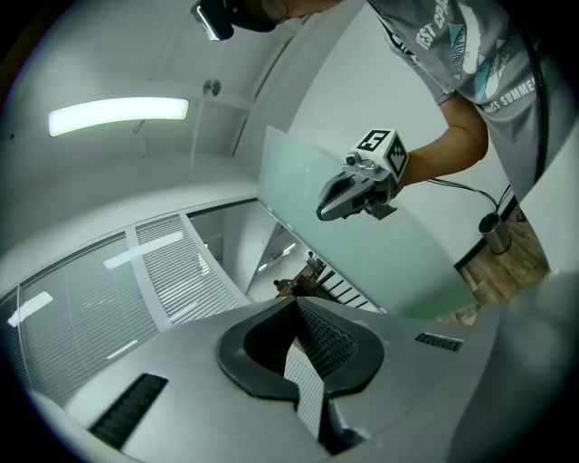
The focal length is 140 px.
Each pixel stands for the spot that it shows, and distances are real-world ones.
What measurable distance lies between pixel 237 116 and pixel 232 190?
4.688 feet

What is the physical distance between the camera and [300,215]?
1.384 metres

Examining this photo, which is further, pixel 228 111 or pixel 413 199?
pixel 228 111

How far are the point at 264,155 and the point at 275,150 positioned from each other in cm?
15.3

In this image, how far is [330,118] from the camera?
1.008m

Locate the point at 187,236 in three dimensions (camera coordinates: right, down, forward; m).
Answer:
(-0.792, 0.041, 0.896)

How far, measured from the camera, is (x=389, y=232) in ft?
3.184

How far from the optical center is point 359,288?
4.346 feet

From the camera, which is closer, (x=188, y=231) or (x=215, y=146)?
(x=188, y=231)

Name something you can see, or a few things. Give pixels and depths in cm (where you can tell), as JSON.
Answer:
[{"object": "blinds", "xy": [176, 263], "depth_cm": 73.9}, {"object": "person", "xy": [288, 288]}]

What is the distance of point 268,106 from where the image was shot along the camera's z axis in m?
1.476

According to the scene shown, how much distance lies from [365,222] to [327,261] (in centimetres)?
62.0

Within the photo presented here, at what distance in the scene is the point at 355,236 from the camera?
3.781ft

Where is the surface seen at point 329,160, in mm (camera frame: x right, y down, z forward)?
(288, -534, 944)

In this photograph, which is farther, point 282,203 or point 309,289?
point 309,289

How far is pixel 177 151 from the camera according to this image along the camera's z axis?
4.970 feet

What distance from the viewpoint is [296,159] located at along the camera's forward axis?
109.6 cm

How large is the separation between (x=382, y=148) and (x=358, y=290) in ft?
4.981
